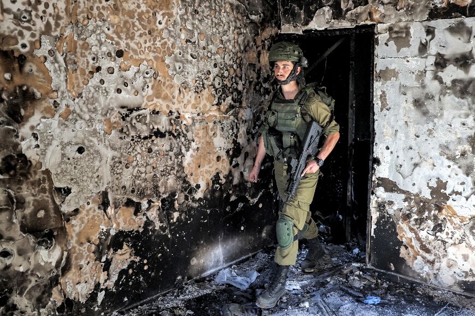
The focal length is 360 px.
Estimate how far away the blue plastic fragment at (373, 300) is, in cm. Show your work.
Edges: (363, 300), (380, 302)
Real size ≈ 11.5 cm
Apparent size = √((380 - 363)² + (302 - 300)²) = 17 px
Depth = focal length × real size / apparent size = 360 × 11.5 / 17 = 243.5 cm
